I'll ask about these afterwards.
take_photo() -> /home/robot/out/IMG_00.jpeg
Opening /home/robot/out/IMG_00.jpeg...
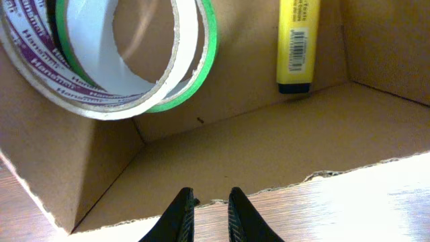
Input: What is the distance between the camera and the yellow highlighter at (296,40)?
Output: 15.3 cm
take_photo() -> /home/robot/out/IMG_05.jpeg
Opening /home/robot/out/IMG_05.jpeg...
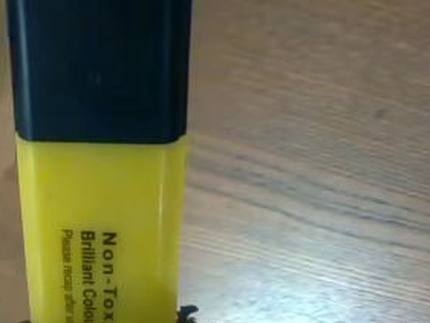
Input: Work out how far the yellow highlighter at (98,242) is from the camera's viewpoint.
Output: 7.1 cm
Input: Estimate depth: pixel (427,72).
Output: 25.6 cm
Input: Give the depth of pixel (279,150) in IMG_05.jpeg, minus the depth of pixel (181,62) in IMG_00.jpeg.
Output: 15.7 cm
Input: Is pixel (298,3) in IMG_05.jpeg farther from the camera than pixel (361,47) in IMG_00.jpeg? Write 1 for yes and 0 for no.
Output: 1
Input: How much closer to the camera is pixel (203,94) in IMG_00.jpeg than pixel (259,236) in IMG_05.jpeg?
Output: 8.6 cm
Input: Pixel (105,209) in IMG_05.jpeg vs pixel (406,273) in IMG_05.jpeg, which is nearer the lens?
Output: Pixel (105,209) in IMG_05.jpeg
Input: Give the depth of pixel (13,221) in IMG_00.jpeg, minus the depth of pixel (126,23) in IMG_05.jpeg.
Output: 18.8 cm
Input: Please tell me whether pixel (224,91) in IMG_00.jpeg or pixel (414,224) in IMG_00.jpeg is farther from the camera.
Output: Pixel (414,224) in IMG_00.jpeg
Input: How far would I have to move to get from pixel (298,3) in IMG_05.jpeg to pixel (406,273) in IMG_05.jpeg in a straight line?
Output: 15.1 cm
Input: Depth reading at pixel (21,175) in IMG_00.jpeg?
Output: 9.6 cm
